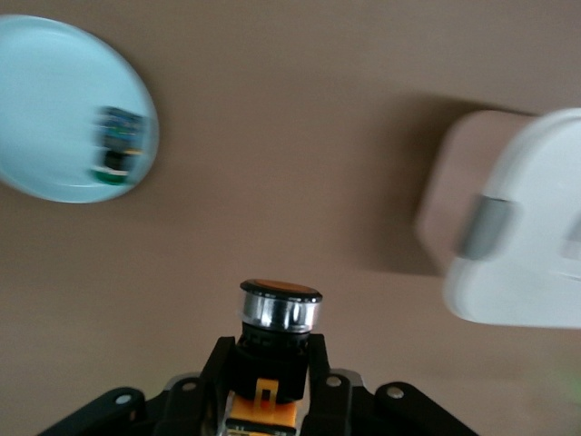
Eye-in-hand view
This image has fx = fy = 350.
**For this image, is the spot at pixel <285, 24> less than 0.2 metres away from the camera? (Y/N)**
N.

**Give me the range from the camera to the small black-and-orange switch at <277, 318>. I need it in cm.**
13.7 centimetres.

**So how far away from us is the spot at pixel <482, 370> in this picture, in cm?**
About 66.4 centimetres from the camera.

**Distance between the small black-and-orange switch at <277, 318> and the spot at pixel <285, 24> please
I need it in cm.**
Roughly 33.1 centimetres.

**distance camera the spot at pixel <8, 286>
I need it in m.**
0.455 metres or so.

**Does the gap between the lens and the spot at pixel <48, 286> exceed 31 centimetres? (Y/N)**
Y.

